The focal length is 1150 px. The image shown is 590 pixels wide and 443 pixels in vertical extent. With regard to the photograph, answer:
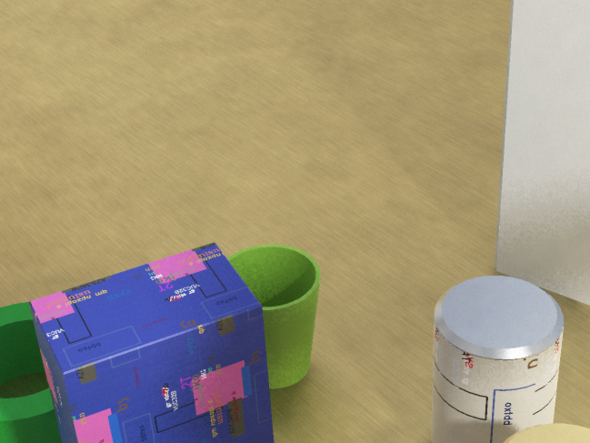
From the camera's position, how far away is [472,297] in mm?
682

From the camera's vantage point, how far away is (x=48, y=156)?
1.045 m

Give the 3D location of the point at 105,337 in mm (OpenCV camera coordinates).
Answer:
(-96, 59, 580)

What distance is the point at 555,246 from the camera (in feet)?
2.725

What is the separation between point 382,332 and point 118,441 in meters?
0.277

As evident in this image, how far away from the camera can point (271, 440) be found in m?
0.651

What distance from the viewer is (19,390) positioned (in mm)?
795

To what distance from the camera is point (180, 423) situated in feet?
2.009

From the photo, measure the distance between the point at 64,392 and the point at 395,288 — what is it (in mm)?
347

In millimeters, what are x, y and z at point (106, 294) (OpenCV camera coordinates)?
(-99, 38, 608)

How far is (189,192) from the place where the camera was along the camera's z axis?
3.235 ft

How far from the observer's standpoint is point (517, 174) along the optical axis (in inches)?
32.21

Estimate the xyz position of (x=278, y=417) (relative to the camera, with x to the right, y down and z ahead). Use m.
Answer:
(-0.011, 0.129, 0.763)

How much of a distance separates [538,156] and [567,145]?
0.083 feet

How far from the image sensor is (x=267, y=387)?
62.7 cm
